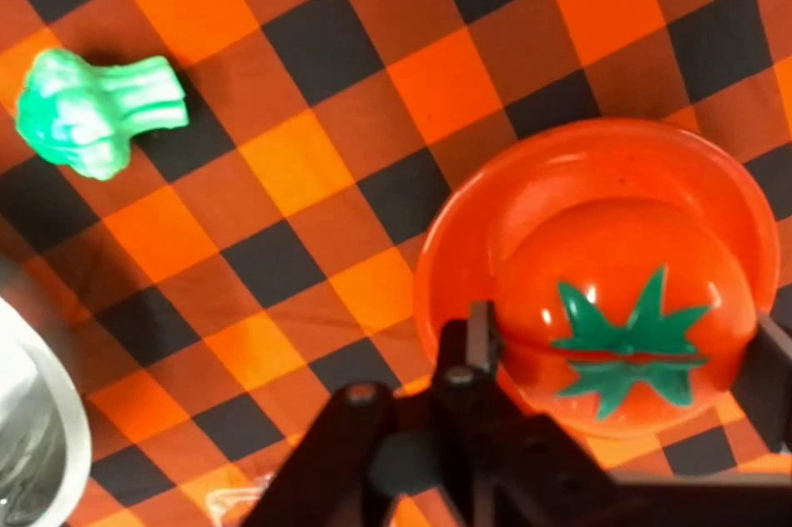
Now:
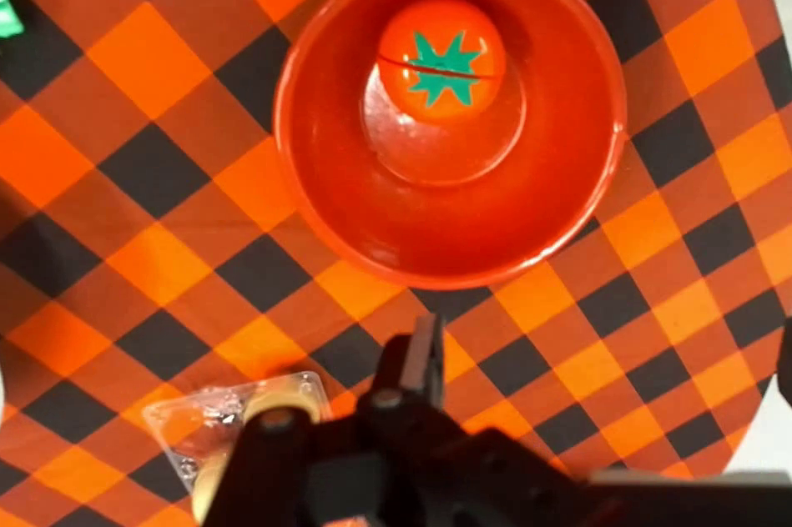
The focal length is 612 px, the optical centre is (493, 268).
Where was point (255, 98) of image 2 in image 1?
[389, 210]
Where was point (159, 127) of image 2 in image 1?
[290, 225]
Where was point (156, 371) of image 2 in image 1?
[225, 451]
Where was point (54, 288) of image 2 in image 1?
[147, 357]
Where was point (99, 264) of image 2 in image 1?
[197, 342]
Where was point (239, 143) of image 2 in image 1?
[363, 249]
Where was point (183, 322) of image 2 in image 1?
[263, 408]
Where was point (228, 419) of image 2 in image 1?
hidden
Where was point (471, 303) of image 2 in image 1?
hidden
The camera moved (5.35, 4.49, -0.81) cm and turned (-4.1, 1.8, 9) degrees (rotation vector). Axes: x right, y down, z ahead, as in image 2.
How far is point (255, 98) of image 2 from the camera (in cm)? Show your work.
Match in image 1: (389, 210)
Lens distortion: small
Without the rotation = (389, 210) rotated by (4.1, -1.8, -9) degrees = (357, 184)
Shift in x = 357 - 255 = 102 px
Pixels from centre = 357 - 493 = -136 px
Depth = (focal length × move right - pixels from centre × move ahead) / shift = (612 × 5.35 - (-136) × (-0.81)) / 102 = (3274.2 - 110.16) / 102 = 3164.04 / 102 = 31.0 cm
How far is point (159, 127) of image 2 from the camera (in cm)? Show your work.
Match in image 1: (290, 225)
Lens distortion: small
Without the rotation = (290, 225) rotated by (4.1, -1.8, -9) degrees = (259, 215)
Shift in x = 259 - 159 = 100 px
Pixels from centre = 259 - 493 = -234 px
Depth = (focal length × move right - pixels from centre × move ahead) / shift = (612 × 5.35 - (-234) × (-0.81)) / 100 = (3274.2 - 189.54) / 100 = 3084.66 / 100 = 30.8 cm
